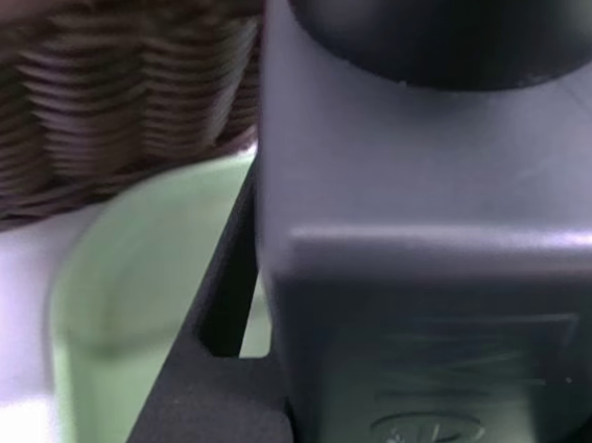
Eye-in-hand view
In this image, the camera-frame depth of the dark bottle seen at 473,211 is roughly 5 centimetres.
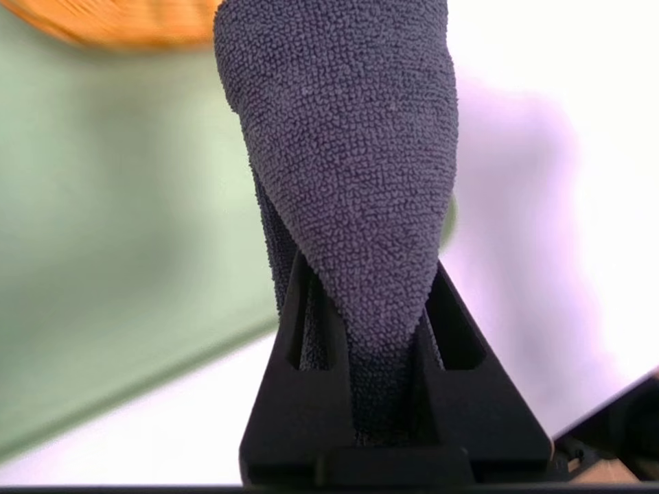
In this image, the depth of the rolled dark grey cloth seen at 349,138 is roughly 9 centimetres.
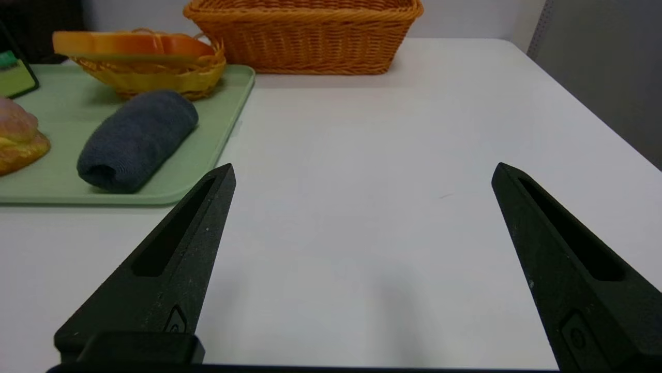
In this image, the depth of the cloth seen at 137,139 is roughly 26 centimetres.
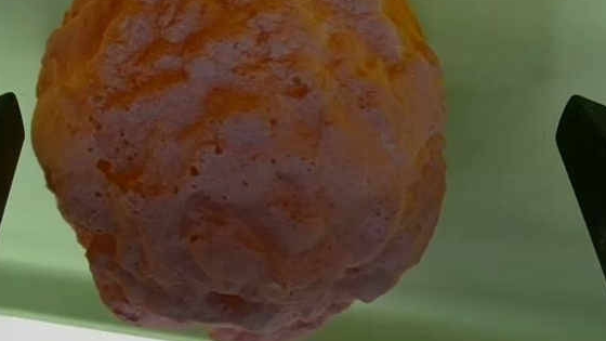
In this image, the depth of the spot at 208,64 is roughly 9 centimetres.
